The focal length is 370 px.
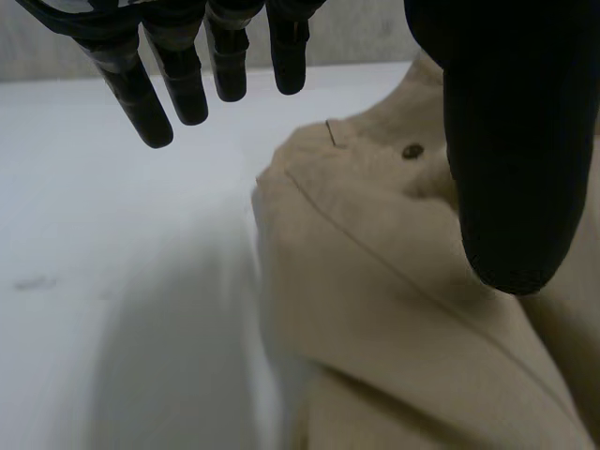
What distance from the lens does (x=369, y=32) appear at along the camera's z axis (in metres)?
0.747

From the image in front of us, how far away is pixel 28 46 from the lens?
623 millimetres

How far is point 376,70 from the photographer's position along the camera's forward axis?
2.409 feet

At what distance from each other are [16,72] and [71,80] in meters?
0.085

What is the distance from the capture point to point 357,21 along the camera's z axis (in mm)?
730

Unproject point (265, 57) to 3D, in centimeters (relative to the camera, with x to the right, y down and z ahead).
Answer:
(-7.0, -33.8, 72.6)

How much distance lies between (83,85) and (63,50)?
75mm

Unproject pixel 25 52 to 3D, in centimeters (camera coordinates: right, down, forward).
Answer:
(-47.2, -30.1, 62.7)

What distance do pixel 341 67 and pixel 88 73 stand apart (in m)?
0.481

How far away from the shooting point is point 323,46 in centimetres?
74.2

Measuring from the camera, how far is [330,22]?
719mm

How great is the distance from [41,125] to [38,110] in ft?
0.220

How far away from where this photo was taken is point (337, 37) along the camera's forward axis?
73.8 centimetres

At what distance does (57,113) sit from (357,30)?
564mm

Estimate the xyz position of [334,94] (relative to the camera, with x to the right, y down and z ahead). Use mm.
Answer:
(54, -218, 597)

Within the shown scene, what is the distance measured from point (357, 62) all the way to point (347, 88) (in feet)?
0.630

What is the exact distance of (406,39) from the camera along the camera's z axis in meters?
0.774

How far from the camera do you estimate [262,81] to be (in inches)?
26.26
